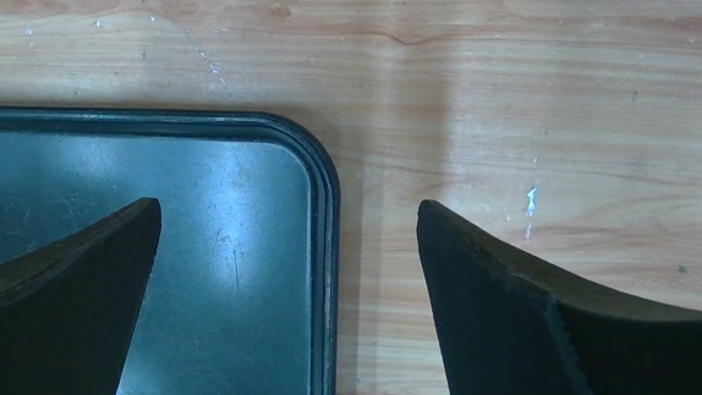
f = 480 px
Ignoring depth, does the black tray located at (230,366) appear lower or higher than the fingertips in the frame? lower
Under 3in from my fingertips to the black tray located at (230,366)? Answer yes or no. no
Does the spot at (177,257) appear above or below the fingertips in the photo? below
